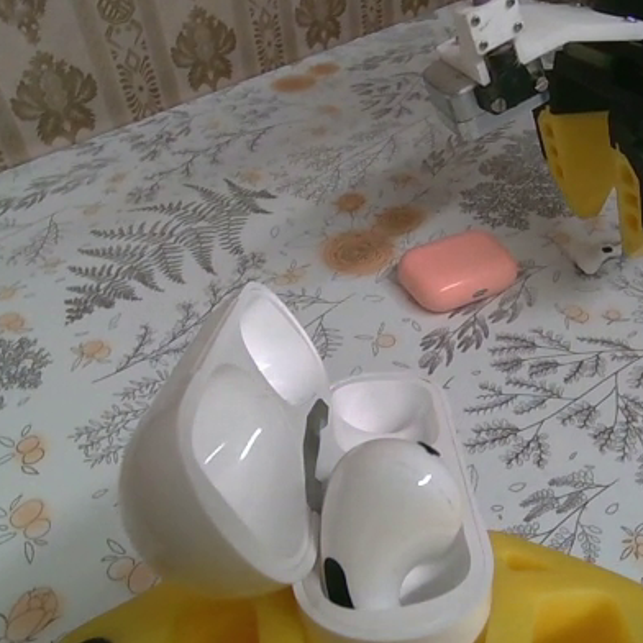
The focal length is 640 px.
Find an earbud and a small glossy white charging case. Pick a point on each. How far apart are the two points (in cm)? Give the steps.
Earbud: pixel (391, 515), depth ≈ 6.3 cm
Small glossy white charging case: pixel (223, 455), depth ≈ 6.3 cm
Difference across the image ≈ 1.8 cm
Depth difference = 6.3 - 6.3 = 0.0 cm
Total distance = √(difference across the image² + depth difference²) = √(1.8² + 0.0²) = 1.8 cm
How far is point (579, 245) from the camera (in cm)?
37.6
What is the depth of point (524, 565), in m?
0.077
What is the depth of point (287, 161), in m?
0.465
